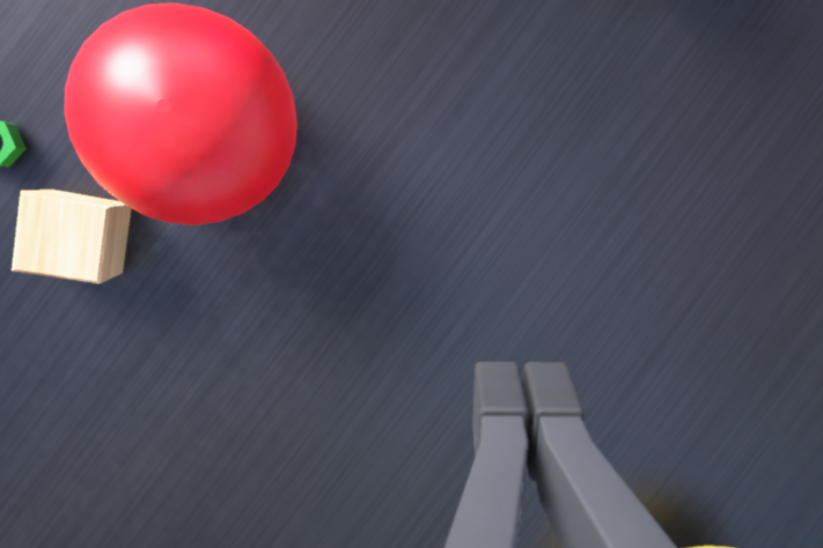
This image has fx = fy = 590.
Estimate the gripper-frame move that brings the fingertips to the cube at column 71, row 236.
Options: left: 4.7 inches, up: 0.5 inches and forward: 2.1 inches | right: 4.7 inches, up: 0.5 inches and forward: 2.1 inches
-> left: 4.7 inches, up: 0.5 inches and forward: 2.1 inches
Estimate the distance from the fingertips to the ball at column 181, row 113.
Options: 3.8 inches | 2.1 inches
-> 3.8 inches
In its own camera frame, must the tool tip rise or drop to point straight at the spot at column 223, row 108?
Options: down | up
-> up
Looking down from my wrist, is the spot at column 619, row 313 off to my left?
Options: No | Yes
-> No
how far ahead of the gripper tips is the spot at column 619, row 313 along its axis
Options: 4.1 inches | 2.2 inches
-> 4.1 inches
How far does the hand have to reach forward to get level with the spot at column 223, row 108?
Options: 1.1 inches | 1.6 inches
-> 1.6 inches
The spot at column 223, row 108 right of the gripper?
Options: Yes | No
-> No
